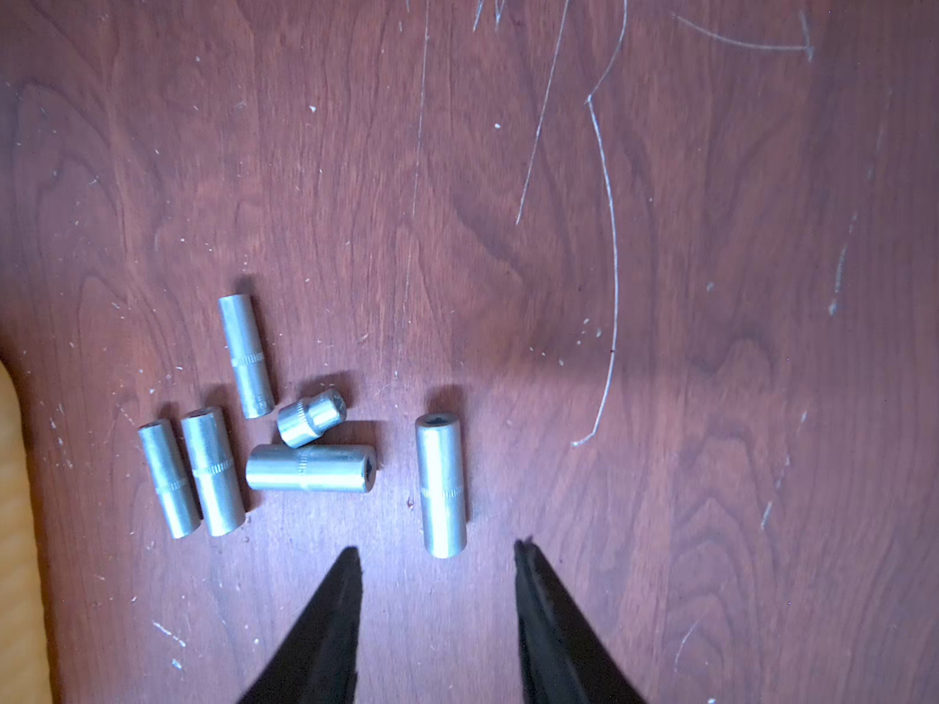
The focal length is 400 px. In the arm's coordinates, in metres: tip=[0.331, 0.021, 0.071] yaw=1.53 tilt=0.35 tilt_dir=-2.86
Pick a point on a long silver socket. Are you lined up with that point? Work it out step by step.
Long silver socket: pixel (436, 426)
Where the gripper would land: (464, 480)
Error right in the image ≈ -0.010 m
Error up in the image ≈ 0.020 m
Image right, in the arm's axes = (cos(yaw), sin(yaw)) = (cos(1.53), sin(1.53)) = (0.041, 0.999)
Image up, in the arm's axes = (-sin(yaw), cos(yaw)) = (-0.999, 0.041)
Move = error right × image right + error up × image up = -0.010 × (0.041, 0.999) + 0.020 × (-0.999, 0.041) = (-0.020, -0.009) m
Goal = tip + move = (0.331, 0.021) + (-0.020, -0.009) = (0.311, 0.012) m
Length of the move = √((-0.020)² + (-0.009)²) = 0.022 m
Lined up (within 0.02 m)? 0.022 ≥ 0.02, so no
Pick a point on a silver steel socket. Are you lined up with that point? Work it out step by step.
Silver steel socket: pixel (245, 345)
Where the gripper would land: (464, 480)
Error right in the image ≈ -0.084 m
Error up in the image ≈ 0.044 m
Image right, in the arm's axes = (cos(yaw), sin(yaw)) = (cos(1.53), sin(1.53)) = (0.041, 0.999)
Image up, in the arm's axes = (-sin(yaw), cos(yaw)) = (-0.999, 0.041)
Move = error right × image right + error up × image up = -0.084 × (0.041, 0.999) + 0.044 × (-0.999, 0.041) = (-0.047, -0.082) m
Goal = tip + move = (0.331, 0.021) + (-0.047, -0.082) = (0.284, -0.061) m
Length of the move = √((-0.047)² + (-0.082)²) = 0.095 m
Lined up (within 0.02 m)? 0.095 ≥ 0.02, so no
